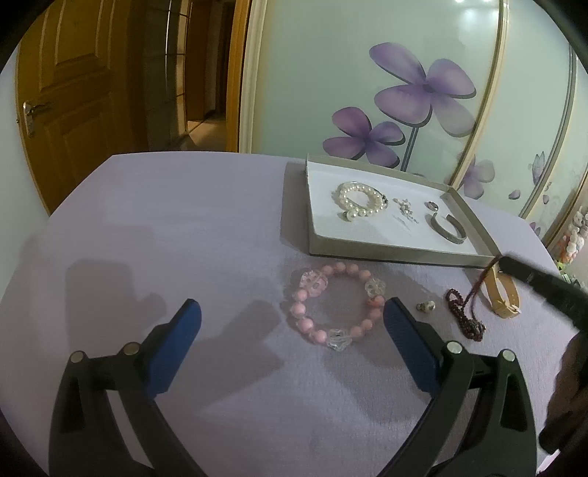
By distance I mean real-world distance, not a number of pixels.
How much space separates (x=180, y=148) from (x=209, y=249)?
2.414 meters

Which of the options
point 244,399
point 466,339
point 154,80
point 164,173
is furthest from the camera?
point 154,80

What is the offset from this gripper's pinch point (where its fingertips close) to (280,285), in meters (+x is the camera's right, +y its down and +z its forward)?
(-0.010, 0.004, 0.059)

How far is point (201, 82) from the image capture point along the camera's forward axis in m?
2.332

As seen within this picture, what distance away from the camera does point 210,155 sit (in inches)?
13.72

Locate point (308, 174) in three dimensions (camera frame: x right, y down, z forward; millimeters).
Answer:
(20, -88, 298)

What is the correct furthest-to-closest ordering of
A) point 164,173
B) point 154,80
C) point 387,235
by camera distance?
point 154,80 → point 164,173 → point 387,235

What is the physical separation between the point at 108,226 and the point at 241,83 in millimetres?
532

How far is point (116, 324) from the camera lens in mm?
133

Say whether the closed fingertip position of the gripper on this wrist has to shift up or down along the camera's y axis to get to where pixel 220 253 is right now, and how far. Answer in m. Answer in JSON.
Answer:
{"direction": "up", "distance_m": 0.022}

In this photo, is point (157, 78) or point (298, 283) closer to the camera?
point (298, 283)

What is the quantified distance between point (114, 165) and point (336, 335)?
448mm

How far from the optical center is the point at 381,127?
61.9cm

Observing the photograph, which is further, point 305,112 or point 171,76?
point 171,76

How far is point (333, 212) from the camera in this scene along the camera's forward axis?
27.1cm

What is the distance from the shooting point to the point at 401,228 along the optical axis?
0.886 ft

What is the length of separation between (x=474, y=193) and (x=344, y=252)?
1037mm

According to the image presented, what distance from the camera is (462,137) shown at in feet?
1.960

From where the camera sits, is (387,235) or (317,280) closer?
(317,280)

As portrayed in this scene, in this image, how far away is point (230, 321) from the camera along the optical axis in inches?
6.25

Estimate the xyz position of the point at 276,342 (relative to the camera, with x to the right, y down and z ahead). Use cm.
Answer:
(-1.2, 7.5, 15.2)

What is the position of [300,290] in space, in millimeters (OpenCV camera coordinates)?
(6, 41, 180)

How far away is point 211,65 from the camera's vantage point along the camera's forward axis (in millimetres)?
2320

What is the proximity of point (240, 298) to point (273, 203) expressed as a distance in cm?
13.3

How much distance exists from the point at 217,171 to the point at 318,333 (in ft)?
0.871

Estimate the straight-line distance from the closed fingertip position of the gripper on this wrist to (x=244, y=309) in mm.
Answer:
57

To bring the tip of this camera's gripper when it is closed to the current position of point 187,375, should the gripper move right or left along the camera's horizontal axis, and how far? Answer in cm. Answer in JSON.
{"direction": "left", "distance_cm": 7.3}
